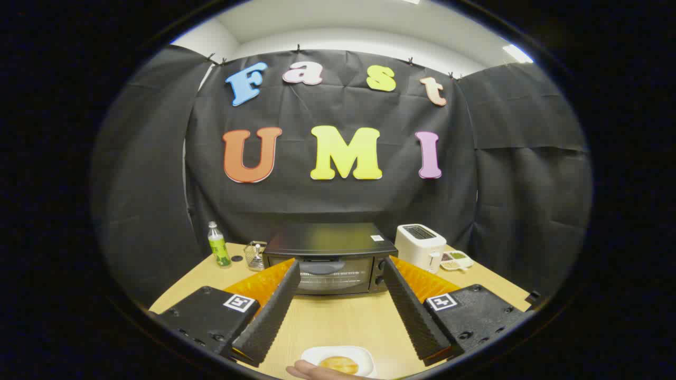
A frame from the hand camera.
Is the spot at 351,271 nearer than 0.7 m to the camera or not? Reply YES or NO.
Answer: YES
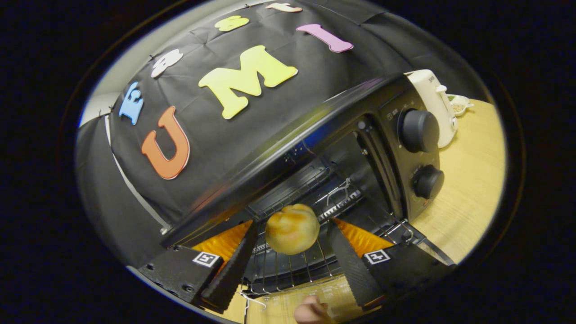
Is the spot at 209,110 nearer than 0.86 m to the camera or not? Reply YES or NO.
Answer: YES
